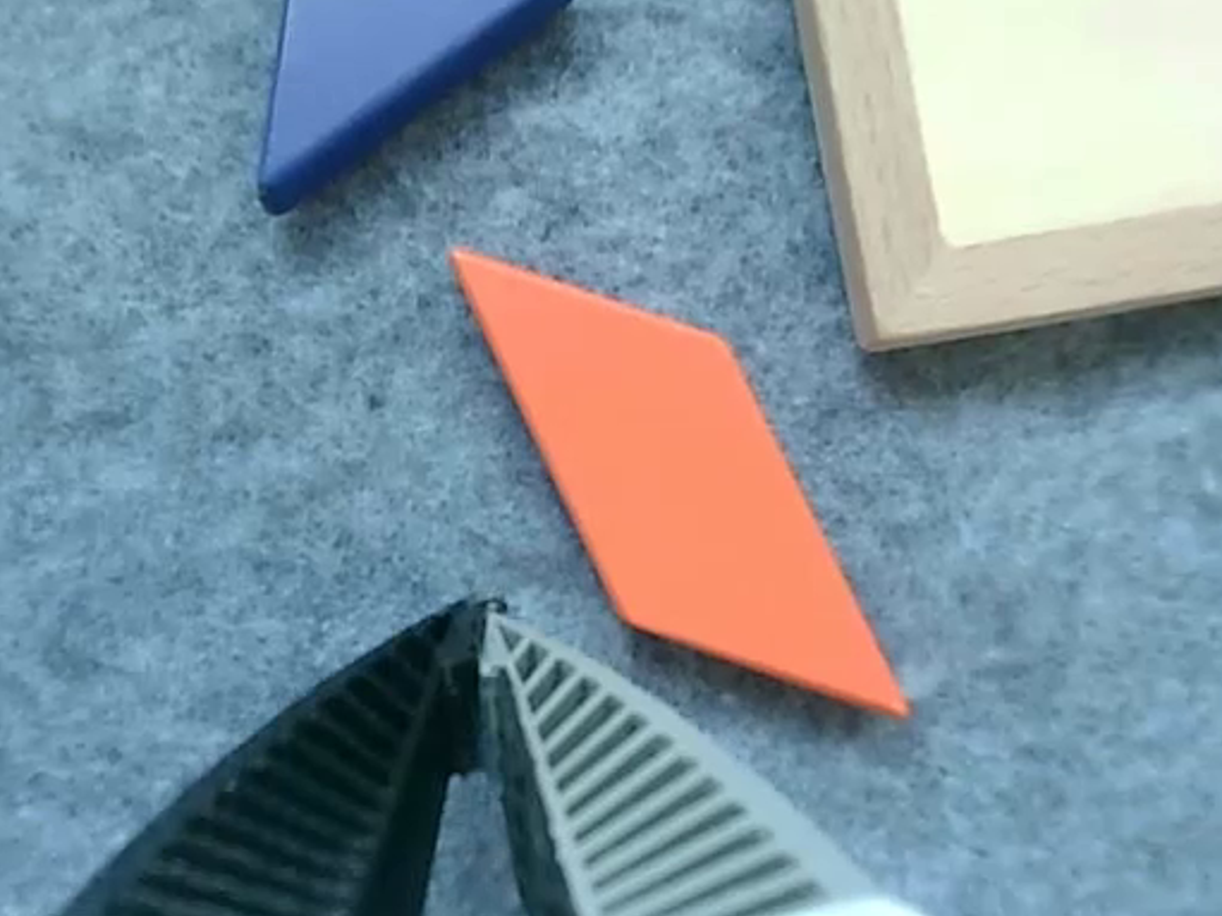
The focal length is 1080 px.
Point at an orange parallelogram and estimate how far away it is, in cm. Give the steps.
Pixel: (677, 481)
Endpoints: (579, 532), (774, 435)
Span in the image = sqrt((774 - 579)^2 + (532 - 435)^2) = 218 px
Actual span ≈ 2.5 cm
Depth = focal length * actual span / span in the image = 1080 * 2.5 / 218 = 12.4 cm
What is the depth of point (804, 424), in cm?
13.1
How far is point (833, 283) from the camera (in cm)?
13.2
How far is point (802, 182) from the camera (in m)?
0.13
